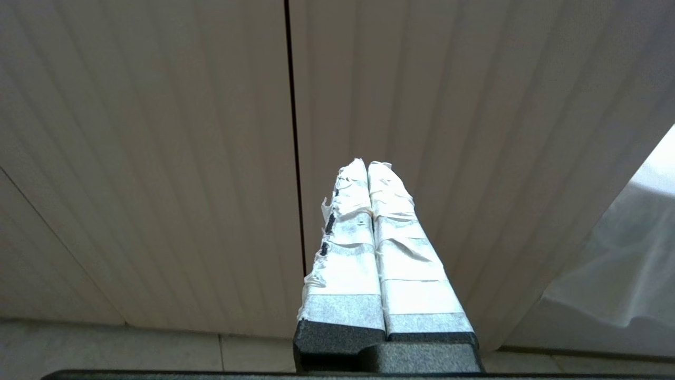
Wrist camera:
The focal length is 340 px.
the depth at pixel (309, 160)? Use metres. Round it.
0.41
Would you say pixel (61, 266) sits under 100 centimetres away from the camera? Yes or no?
Yes
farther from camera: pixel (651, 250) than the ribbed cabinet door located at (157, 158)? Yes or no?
Yes
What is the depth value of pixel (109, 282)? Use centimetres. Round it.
62
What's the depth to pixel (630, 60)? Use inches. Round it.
13
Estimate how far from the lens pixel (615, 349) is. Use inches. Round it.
29
